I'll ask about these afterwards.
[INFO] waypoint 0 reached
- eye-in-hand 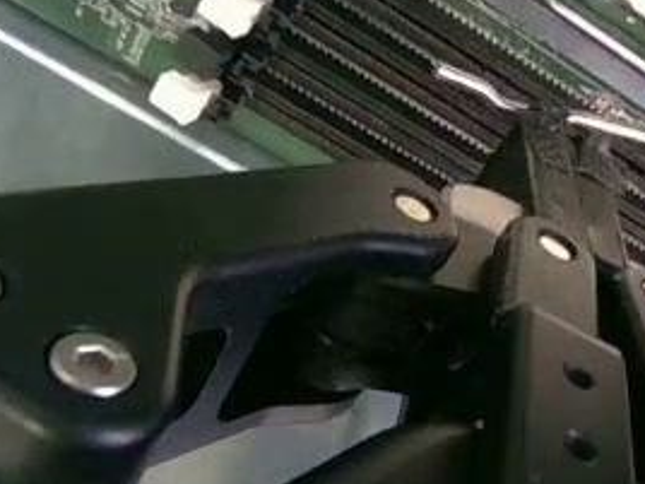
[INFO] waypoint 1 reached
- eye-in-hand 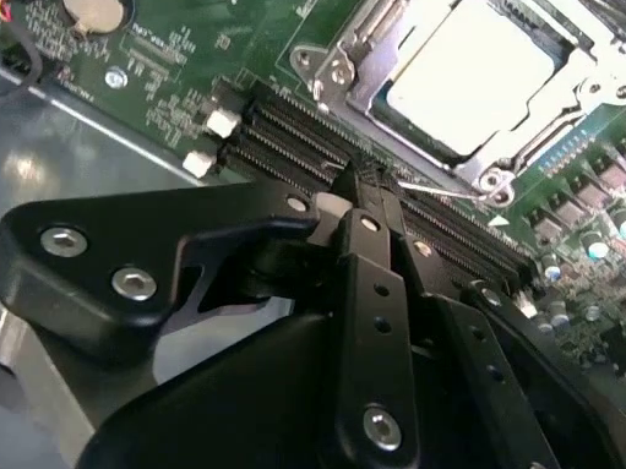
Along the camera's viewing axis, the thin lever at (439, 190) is 19.1 centimeters out.
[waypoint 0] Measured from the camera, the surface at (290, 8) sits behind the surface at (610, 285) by 4.1 centimeters.
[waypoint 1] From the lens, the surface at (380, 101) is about 16.5 centimeters away.
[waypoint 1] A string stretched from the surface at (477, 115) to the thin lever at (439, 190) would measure 3.8 centimeters.
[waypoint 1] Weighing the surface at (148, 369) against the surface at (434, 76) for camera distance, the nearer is the surface at (148, 369).
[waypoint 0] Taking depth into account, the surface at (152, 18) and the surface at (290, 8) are 3.3 centimeters apart.
